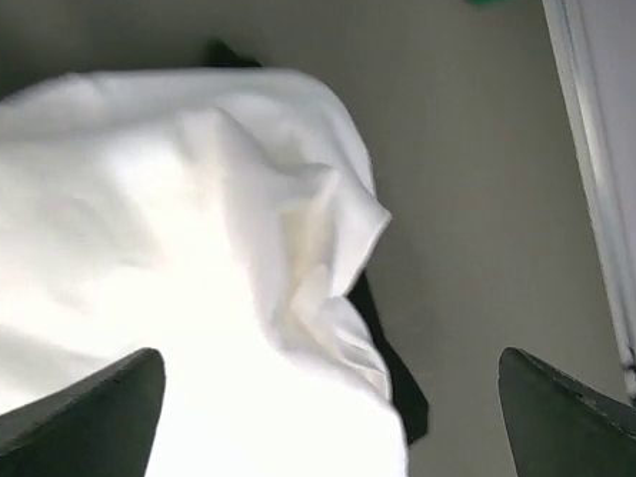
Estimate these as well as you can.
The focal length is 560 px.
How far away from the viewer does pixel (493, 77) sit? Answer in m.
around 0.319 m
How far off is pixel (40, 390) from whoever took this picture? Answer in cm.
around 19.8 cm
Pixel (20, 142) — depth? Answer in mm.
around 189 mm
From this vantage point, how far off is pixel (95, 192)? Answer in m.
around 0.192 m
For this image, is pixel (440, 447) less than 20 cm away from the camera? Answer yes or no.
no
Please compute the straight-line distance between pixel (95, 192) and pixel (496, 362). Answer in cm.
around 27.0 cm
